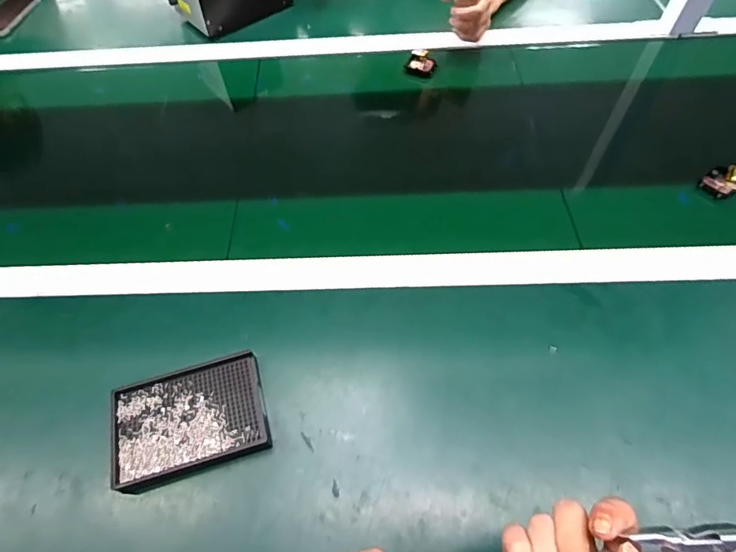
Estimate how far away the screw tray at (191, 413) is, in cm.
43.2
